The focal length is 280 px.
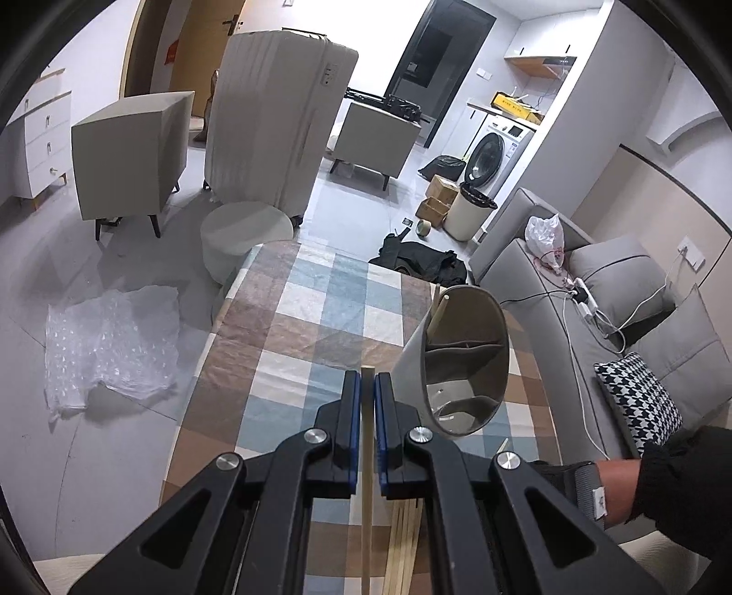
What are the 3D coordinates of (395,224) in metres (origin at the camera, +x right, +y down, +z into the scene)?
(0.154, -0.449, 1.396)

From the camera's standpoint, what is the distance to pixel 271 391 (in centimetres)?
29.7

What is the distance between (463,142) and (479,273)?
205.3 cm

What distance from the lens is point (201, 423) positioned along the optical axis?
0.240 m

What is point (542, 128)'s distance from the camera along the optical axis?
1124 millimetres

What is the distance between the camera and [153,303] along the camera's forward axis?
2.042ft

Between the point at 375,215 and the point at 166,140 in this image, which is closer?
the point at 166,140

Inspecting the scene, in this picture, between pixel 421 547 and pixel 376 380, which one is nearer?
pixel 376 380

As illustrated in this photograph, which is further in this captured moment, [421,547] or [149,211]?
[149,211]

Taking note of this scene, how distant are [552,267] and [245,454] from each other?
3.593 ft

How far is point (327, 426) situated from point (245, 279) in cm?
34.9

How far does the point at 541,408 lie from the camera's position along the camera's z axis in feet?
1.407

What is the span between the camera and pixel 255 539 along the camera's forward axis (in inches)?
1.59

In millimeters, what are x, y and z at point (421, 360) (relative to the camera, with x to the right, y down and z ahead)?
(43, 37, 214)

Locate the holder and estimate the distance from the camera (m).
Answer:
[462, 362], 0.258 m

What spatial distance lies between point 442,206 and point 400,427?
67.54 inches

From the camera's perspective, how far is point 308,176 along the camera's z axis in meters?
0.893

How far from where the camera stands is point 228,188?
84.7cm
